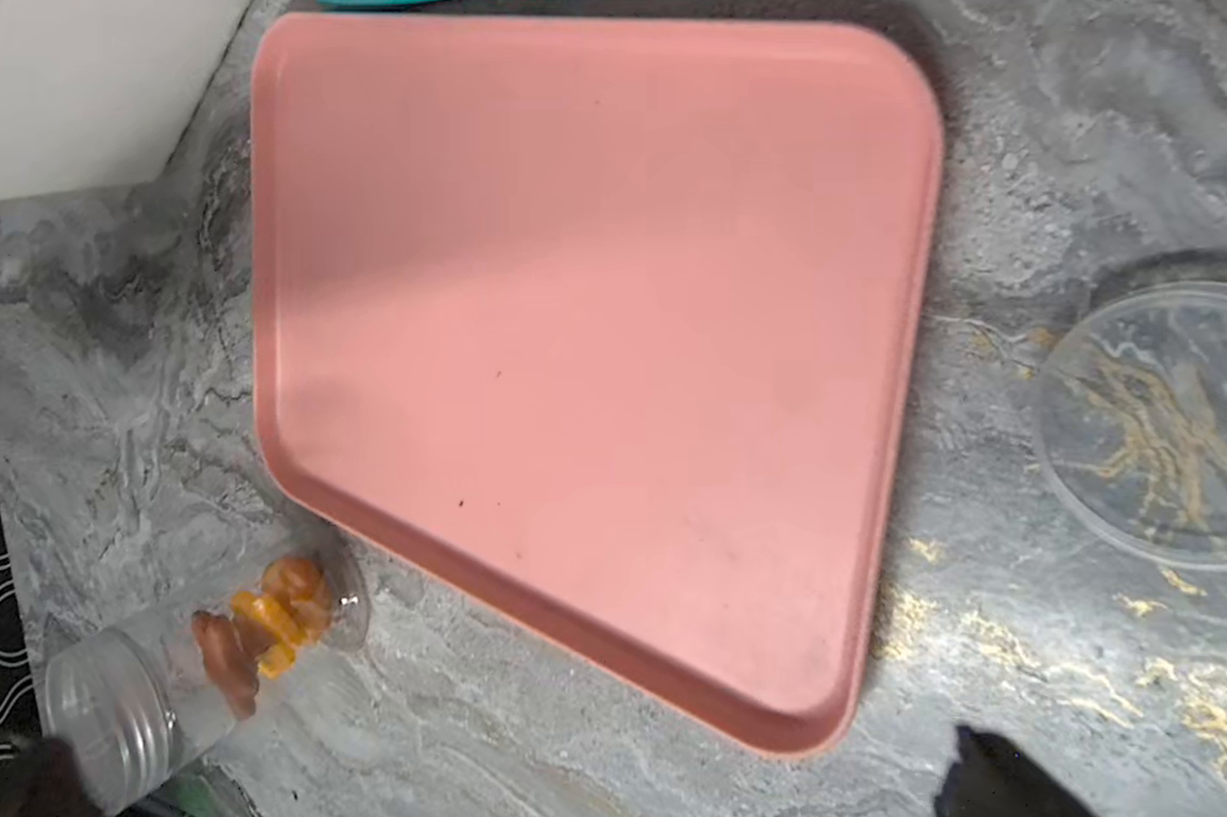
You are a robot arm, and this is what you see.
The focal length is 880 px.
Could you tell me the width of the pink tray near (598,286)? I need it in centimetres.
22.3 cm

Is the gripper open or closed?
The gripper is open, with its dark fingertips wide apart.

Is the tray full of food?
No, the tray holds no food.

i need the depth for the pink tray near (598,286)
I need it in centimetres.
32.1 cm

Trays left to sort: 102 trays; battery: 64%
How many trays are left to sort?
There are 102 trays left to sort.

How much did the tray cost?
I can't tell the tray's price from a photo.

